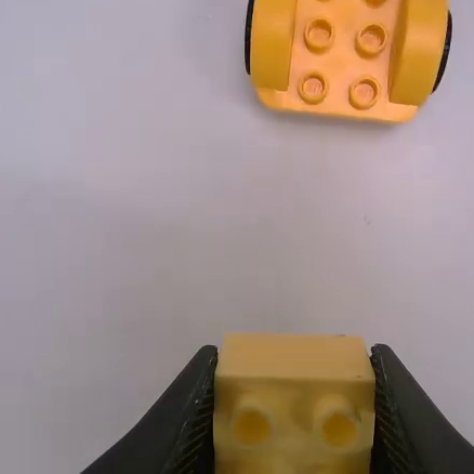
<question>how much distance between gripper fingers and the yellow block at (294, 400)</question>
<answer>about 1.1 cm</answer>
